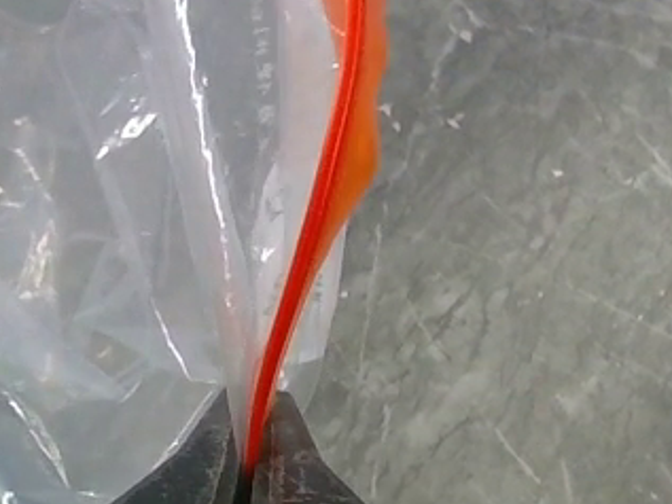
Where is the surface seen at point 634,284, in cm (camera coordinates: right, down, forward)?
(14.3, 1.6, 40.5)

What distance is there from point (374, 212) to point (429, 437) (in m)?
0.132

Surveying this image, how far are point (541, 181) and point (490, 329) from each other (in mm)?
97

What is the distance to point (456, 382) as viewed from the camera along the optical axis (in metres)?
0.382

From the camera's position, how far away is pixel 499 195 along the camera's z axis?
44.6cm

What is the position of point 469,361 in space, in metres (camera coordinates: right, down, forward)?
(0.062, 0.051, 0.388)

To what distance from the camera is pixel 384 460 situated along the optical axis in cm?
36.2

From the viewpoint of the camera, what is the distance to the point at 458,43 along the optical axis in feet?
1.713

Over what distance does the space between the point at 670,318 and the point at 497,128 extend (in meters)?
0.147

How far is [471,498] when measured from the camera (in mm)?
348

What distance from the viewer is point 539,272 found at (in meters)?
0.415

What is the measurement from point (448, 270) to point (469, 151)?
0.081 metres

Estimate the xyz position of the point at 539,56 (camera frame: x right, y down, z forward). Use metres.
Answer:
(0.120, -0.116, 0.508)

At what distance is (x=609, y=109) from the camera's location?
47.7 centimetres

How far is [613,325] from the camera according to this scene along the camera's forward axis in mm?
392

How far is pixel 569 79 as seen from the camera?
0.494 meters
